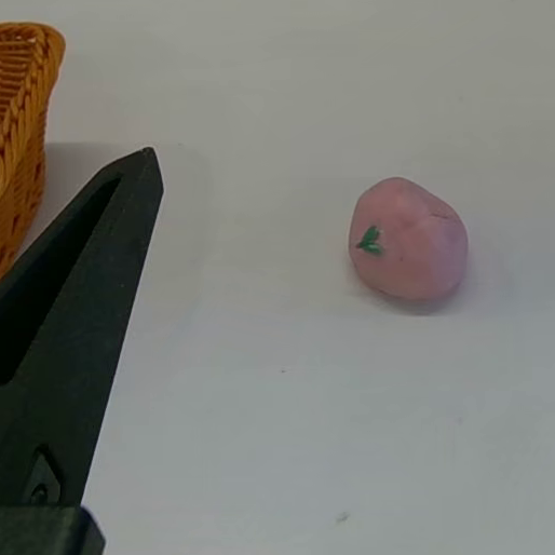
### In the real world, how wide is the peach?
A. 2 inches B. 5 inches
A.

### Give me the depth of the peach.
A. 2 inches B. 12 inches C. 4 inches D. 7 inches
B.

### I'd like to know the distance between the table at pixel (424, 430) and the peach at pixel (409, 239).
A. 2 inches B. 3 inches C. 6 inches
B.

